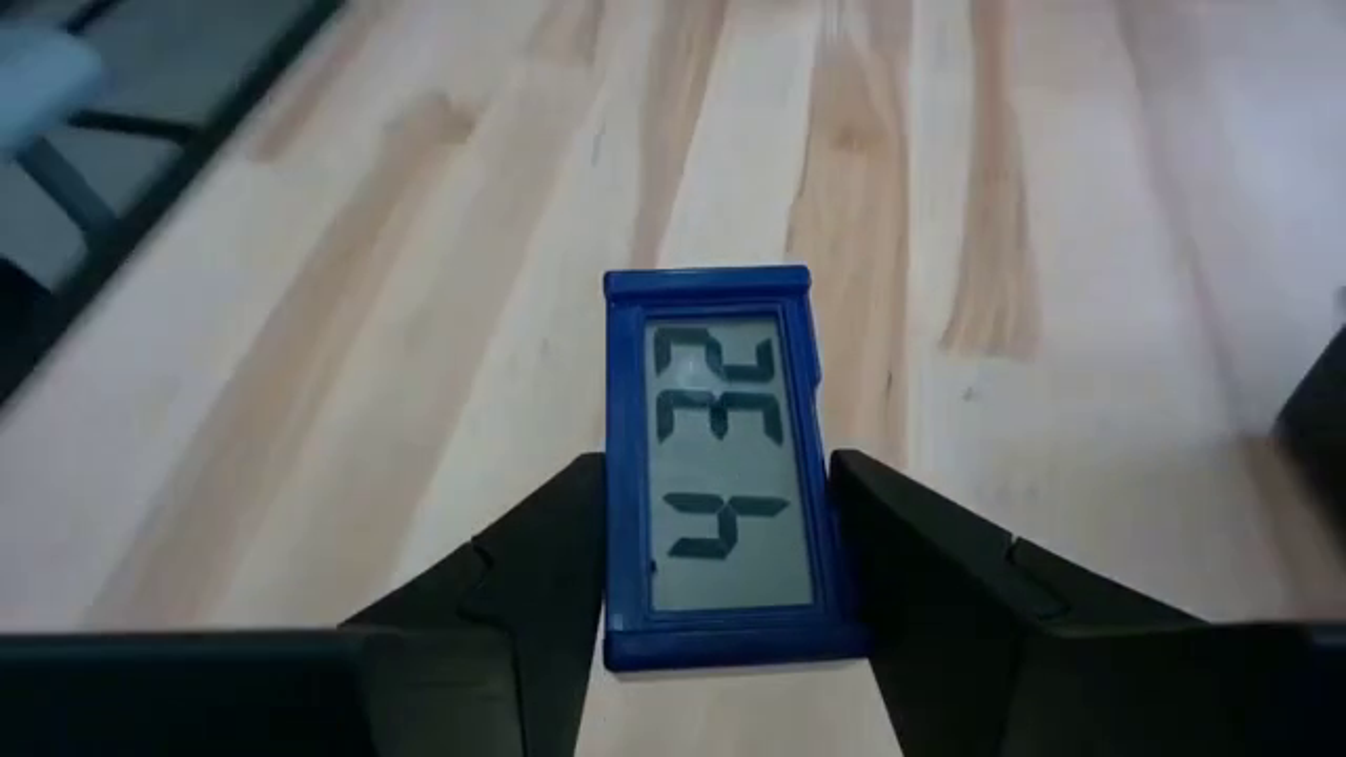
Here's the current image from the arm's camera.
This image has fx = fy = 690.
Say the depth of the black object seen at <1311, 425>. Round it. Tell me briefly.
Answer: Its depth is about 0.19 m.
